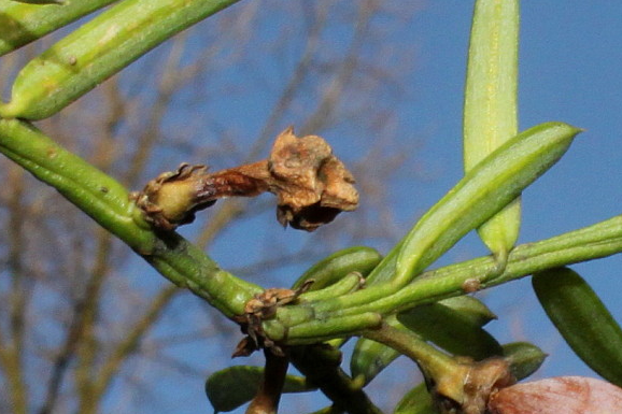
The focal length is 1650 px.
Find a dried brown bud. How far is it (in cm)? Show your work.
Pixel: (278, 174)
Edge pixels: (135, 198), (350, 176)
Apparent span = sqrt((350 - 135)**2 + (198 - 176)**2) = 216 px
Physical span ~ 1.7 cm
Depth = focal length * physical span / apparent span = 1650 * 1.7 / 216 = 13.0 cm
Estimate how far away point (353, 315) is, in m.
0.123
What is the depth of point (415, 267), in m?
0.125
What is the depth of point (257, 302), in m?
0.120
